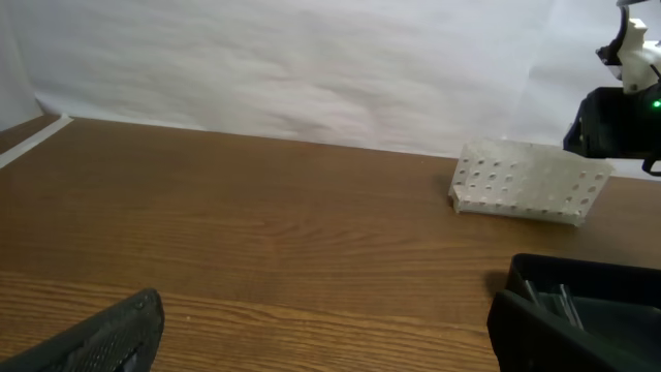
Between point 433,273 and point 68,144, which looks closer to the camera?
point 433,273

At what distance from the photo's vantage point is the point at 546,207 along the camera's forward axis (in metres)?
0.460

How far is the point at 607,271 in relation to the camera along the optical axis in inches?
12.99

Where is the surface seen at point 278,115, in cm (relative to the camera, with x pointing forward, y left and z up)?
(61.8, 8.3, 13.2)

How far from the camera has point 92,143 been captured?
56.6 cm

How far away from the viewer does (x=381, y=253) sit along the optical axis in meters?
0.386

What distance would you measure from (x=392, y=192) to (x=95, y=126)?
1.844ft

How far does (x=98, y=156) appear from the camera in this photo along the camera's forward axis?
1.733 feet

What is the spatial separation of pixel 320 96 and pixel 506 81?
0.317 meters

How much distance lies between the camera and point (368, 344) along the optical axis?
28.4cm

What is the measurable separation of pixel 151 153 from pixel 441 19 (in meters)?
0.514

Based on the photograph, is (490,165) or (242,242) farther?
(490,165)

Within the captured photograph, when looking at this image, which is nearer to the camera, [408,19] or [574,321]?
[574,321]

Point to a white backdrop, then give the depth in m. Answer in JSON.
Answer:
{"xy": [309, 62], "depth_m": 0.566}

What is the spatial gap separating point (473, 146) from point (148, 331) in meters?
0.452

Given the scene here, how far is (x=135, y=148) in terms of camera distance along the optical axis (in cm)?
56.4

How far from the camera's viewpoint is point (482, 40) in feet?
1.754

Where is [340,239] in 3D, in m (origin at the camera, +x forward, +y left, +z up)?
(0.403, -0.021, -0.063)
